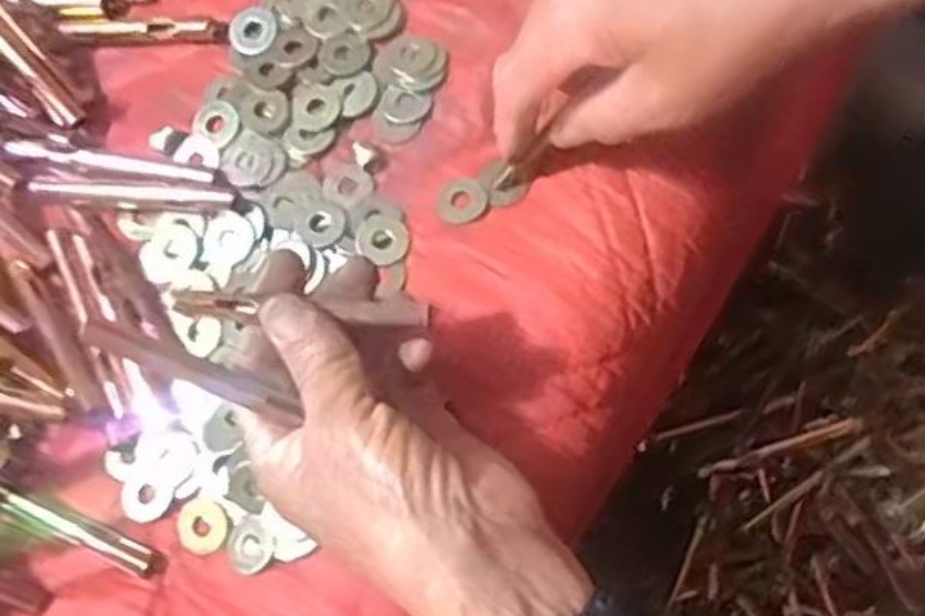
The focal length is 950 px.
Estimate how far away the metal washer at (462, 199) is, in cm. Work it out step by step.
Endpoints: (435, 204), (490, 204)
Actual size: about 2.3 cm
Apparent size = 490 - 435 = 55 px
Depth = focal length * actual size / apparent size = 950 * 2.3 / 55 = 39.7 cm
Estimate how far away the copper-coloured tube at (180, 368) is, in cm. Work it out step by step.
Endpoints: (86, 325), (302, 413)
Actual size: about 7.6 cm
Apparent size = sqrt((302 - 86)^2 + (413 - 325)^2) = 233 px
Depth = focal length * actual size / apparent size = 950 * 7.6 / 233 = 31.0 cm
